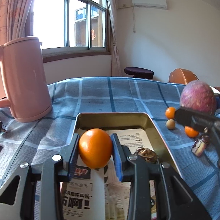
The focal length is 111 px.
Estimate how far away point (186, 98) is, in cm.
7.9
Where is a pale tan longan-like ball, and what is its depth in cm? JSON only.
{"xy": [171, 124], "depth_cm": 22.7}
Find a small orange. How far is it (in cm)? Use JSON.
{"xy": [95, 148], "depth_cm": 9.0}
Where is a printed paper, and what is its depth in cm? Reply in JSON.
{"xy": [133, 138], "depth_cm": 21.6}
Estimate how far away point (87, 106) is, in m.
0.334
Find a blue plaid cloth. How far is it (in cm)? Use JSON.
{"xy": [116, 93], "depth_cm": 36.6}
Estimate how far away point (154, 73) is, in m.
2.130
